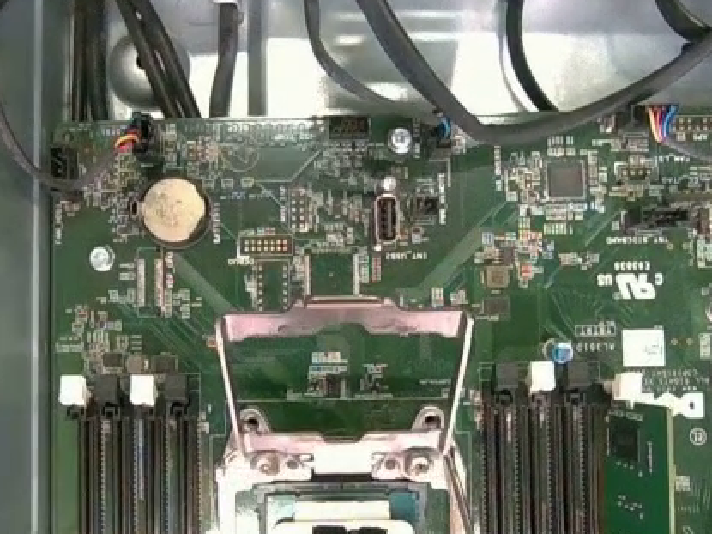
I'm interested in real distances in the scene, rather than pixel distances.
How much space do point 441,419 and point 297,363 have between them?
0.047 m

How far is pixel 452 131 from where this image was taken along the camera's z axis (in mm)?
219

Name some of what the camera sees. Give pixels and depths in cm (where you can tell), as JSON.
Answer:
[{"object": "cpu cover", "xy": [343, 327]}, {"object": "green circuit board", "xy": [277, 198], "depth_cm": 21.4}, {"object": "round coin battery", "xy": [175, 210], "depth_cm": 20.6}]

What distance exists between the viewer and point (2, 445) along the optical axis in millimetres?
179

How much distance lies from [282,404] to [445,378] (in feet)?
0.167

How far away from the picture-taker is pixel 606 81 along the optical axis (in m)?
0.237

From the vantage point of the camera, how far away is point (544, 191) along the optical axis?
0.719 ft

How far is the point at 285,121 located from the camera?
217 millimetres

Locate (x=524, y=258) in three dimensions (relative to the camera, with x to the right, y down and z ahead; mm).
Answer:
(52, -3, 217)

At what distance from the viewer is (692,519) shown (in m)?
0.212

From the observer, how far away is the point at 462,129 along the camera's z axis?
198 millimetres

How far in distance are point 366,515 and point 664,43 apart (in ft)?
0.604

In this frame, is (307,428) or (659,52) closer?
(307,428)

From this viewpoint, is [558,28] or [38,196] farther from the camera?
[558,28]

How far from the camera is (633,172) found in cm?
22.1

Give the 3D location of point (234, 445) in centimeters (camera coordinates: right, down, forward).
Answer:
(-3.7, 5.4, 20.3)

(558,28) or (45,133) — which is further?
(558,28)

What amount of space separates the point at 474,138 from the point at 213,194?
0.267ft
